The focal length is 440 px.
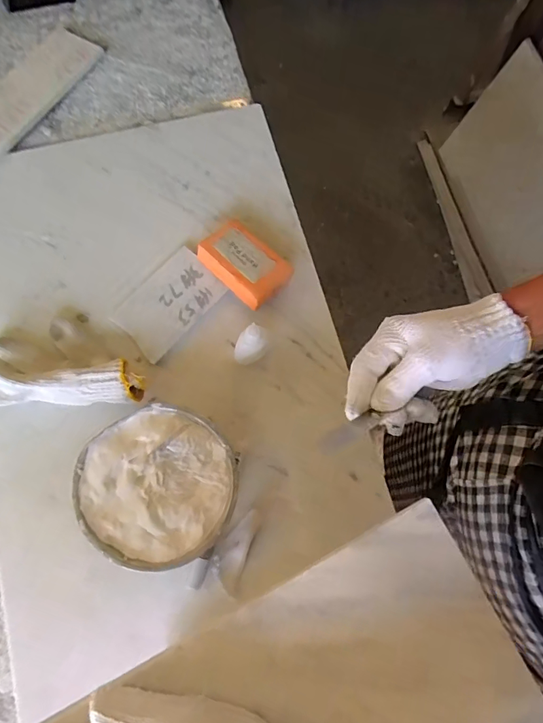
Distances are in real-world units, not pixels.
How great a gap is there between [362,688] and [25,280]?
504 mm

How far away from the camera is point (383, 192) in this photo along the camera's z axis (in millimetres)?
1427

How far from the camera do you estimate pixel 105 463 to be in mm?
419

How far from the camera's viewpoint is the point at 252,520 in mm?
451

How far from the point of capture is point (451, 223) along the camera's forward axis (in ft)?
4.727

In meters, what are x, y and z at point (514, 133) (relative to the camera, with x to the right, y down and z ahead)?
(0.656, -0.616, 1.199)

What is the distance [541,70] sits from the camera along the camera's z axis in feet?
3.637

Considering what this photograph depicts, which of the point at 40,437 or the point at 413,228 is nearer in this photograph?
the point at 40,437

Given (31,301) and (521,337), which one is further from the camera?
(31,301)

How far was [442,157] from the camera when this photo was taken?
1.415 meters

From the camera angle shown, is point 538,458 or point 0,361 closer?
point 538,458

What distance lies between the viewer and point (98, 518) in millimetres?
408

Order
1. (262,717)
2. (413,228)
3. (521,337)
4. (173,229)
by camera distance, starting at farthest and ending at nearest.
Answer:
(413,228)
(173,229)
(521,337)
(262,717)

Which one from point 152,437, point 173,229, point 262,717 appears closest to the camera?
point 262,717

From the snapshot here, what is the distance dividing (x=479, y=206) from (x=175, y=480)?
1.320m

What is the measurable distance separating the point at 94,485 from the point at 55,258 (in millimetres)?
270

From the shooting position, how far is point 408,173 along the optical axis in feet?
4.787

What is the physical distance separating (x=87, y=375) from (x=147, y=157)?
0.933ft

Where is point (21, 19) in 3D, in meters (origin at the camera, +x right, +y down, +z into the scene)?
(-0.348, -0.477, 0.619)

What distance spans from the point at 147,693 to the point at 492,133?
1467 millimetres

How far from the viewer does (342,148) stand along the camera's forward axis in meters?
1.455

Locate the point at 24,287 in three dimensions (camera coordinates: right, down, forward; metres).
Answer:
(-0.281, -0.085, 0.506)

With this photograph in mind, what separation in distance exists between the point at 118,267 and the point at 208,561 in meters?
0.333
